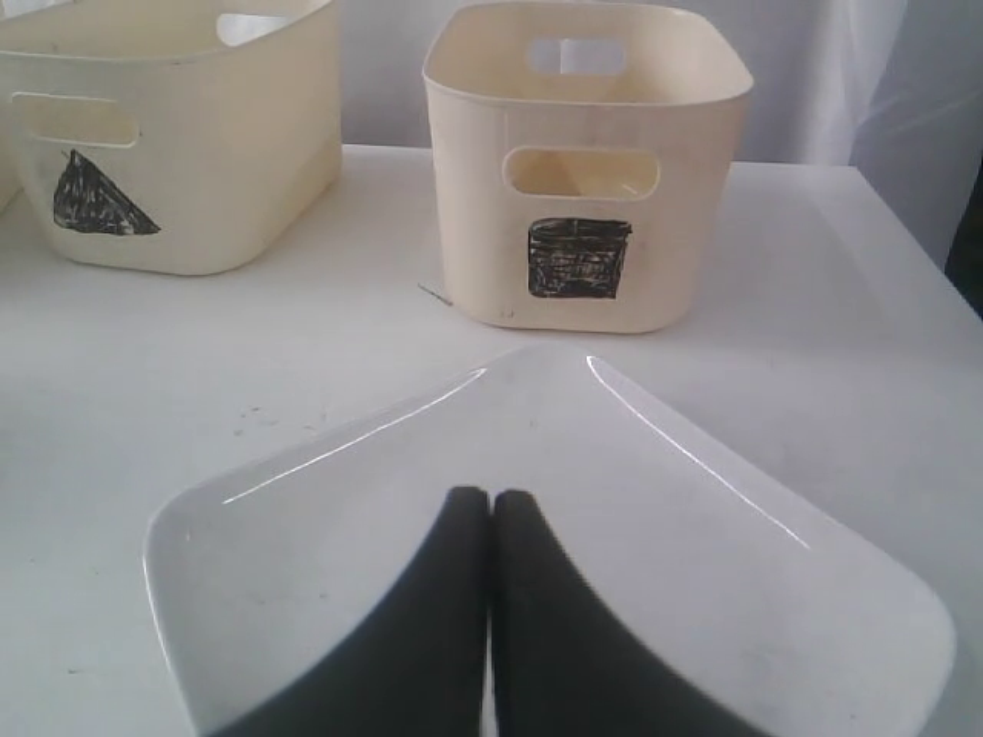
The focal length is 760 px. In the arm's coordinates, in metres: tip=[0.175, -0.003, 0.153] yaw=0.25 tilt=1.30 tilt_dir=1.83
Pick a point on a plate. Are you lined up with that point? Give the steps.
Plate: at (309, 524)
Spot straight below the gripper: below the picture
Error right in the picture ≈ -0.082 m
Error up in the picture ≈ 0.147 m
Picture right, in the arm's axes = (cos(yaw), sin(yaw)) = (cos(0.25), sin(0.25)) = (0.969, 0.247)
Picture up, in the arm's axes = (-sin(yaw), cos(yaw)) = (-0.247, 0.969)
Move = error right * picture right + error up * picture up = -0.082 * (0.969, 0.247) + 0.147 * (-0.247, 0.969) = (-0.116, 0.122) m
Target = tip + move = (0.175, -0.003) + (-0.116, 0.122) = (0.059, 0.119) m
Distance to move = sqrt((-0.116)^2 + 0.122^2) = 0.168 m
Lined up (within 0.02 m)? 0.168 >= 0.02, so no
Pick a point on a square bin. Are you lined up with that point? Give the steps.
Square bin: at (478, 231)
Spot straight below the gripper: below the picture
Error right in the picture ≈ -0.006 m
Error up in the picture ≈ 0.292 m
Picture right, in the arm's axes = (cos(yaw), sin(yaw)) = (cos(0.25), sin(0.25)) = (0.969, 0.247)
Picture up, in the arm's axes = (-sin(yaw), cos(yaw)) = (-0.247, 0.969)
Move = error right * picture right + error up * picture up = -0.006 * (0.969, 0.247) + 0.292 * (-0.247, 0.969) = (-0.078, 0.281) m
Target = tip + move = (0.175, -0.003) + (-0.078, 0.281) = (0.097, 0.278) m
Distance to move = sqrt((-0.078)^2 + 0.281^2) = 0.292 m
Lined up (within 0.02 m)? 0.292 >= 0.02, so no
